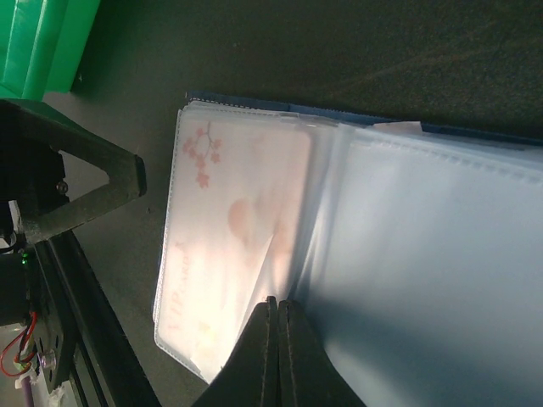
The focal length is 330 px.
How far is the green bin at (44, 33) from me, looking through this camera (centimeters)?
20.1 centimetres
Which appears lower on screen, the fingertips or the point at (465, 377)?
the point at (465, 377)
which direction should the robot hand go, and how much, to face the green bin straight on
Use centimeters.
14.2 centimetres left, then 7.8 centimetres up
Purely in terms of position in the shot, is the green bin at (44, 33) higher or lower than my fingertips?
higher
